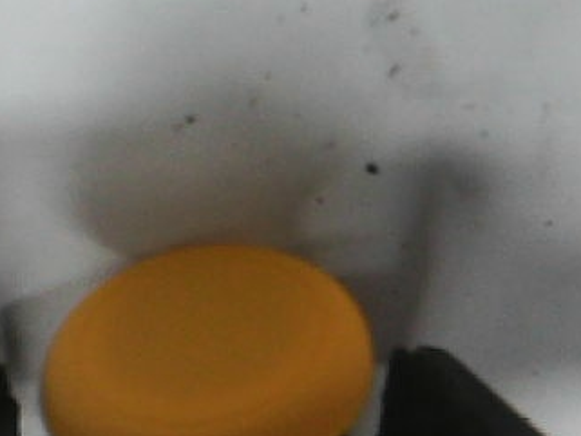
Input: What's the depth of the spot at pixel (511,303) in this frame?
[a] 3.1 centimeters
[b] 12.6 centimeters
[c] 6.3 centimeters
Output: [b] 12.6 centimeters
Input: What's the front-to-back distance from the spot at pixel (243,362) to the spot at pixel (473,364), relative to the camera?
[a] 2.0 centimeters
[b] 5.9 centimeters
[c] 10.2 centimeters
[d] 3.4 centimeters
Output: [d] 3.4 centimeters
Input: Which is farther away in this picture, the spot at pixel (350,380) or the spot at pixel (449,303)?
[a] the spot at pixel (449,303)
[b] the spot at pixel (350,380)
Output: [a] the spot at pixel (449,303)
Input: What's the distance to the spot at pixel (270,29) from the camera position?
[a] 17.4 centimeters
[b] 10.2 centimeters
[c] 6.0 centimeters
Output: [b] 10.2 centimeters
